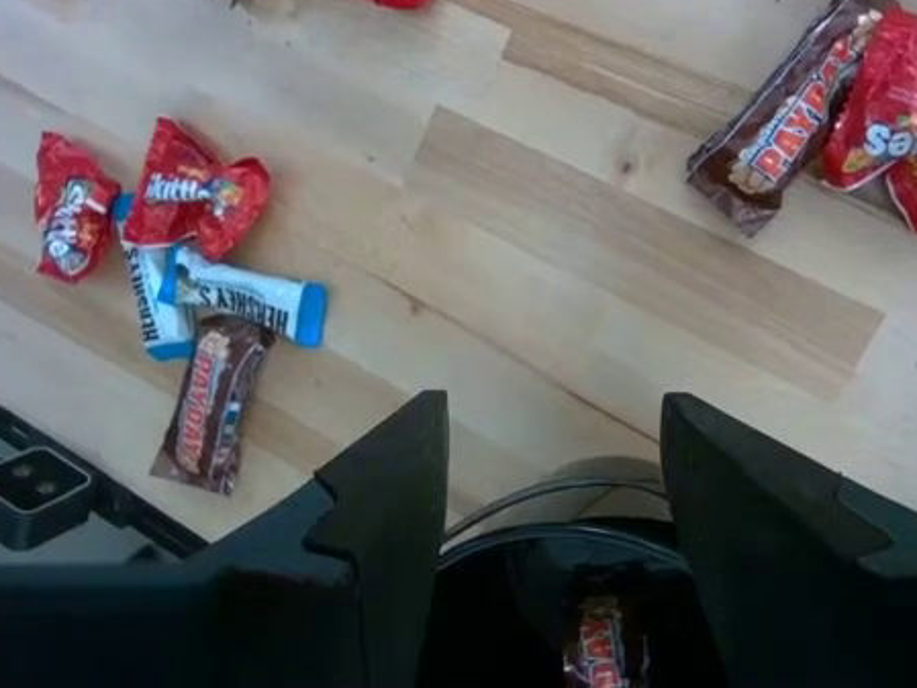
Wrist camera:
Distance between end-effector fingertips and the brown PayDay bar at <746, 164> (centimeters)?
19.2
